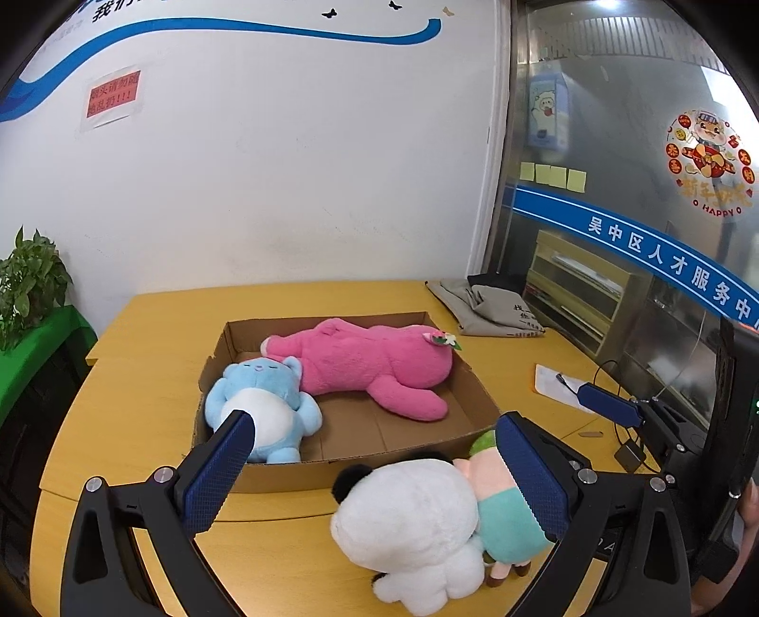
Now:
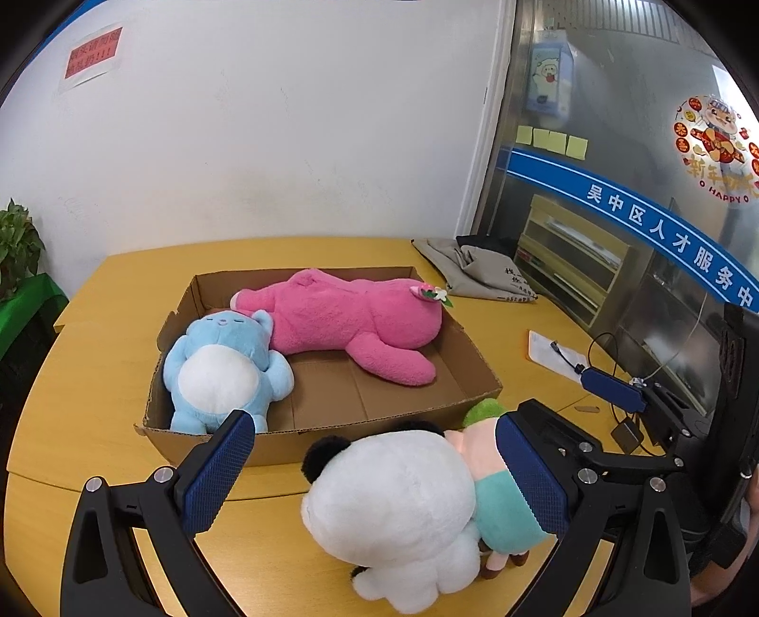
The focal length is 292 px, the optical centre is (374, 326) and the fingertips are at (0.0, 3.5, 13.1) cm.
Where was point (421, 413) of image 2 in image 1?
[433, 445]
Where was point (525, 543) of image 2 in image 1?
[527, 553]
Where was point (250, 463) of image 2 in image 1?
[285, 488]
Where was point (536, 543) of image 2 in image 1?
[538, 554]
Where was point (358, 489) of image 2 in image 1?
[379, 505]
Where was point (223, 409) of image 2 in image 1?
[263, 443]
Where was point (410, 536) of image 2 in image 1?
[421, 543]
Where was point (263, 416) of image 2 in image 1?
[296, 448]
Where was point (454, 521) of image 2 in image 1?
[460, 532]
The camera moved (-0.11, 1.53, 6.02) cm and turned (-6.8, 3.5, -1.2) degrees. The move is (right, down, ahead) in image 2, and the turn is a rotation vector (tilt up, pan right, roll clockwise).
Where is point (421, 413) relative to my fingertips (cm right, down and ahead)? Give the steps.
Match in image 1: (433, 445)
Lens distortion: too large to triangulate
Estimated depth ~ 31.4 cm
Right of the camera ~ 5.3 cm
Down from the camera ~ 9.7 cm
Offset = (right, down, depth) - fingertips = (5.3, 9.7, 31.4) - (0.0, 3.5, 13.1) = (5.3, 6.2, 18.3) cm
Between the fingers? no
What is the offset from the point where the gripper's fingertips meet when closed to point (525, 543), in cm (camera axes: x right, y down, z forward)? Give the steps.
Match in image 1: (527, 553)
Lens distortion: too large to triangulate
Estimated depth ~ 19.8 cm
Right of the camera ~ 14.9 cm
Down from the camera ~ 21.2 cm
Offset = (right, down, depth) - fingertips = (14.9, 21.2, 19.8) - (0.0, 3.5, 13.1) = (14.9, 17.7, 6.7) cm
Between the fingers? no
